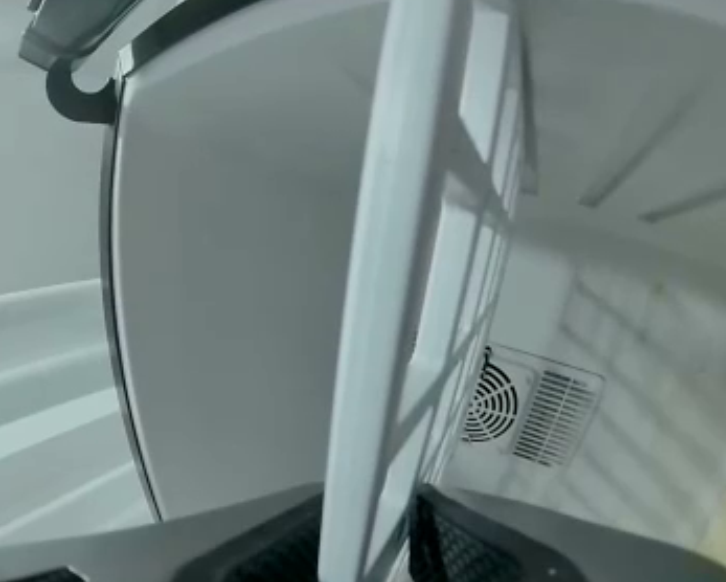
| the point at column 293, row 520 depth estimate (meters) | 0.07 |
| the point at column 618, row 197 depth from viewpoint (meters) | 0.14 |
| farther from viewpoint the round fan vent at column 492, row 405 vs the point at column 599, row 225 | round fan vent at column 492, row 405 |
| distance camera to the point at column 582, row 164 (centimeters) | 13 |
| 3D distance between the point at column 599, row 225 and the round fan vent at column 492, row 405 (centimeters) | 17 |
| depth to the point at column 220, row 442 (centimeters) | 20 |
